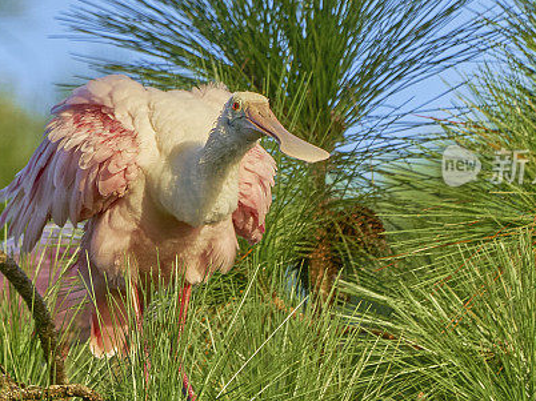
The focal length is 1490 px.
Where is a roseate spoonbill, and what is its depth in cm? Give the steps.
Position in the image: (146, 192)
Endpoints: (36, 280), (271, 112)
Size in pixels = sqrt((271 - 36)^2 + (280 - 112)^2) = 289 px
Physical size: about 43.4 cm
Distance = focal length * physical size / size in pixels = 1490 * 43.4 / 289 = 223.8 cm
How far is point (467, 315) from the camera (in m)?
1.681
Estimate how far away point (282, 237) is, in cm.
226.9
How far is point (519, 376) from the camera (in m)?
1.623
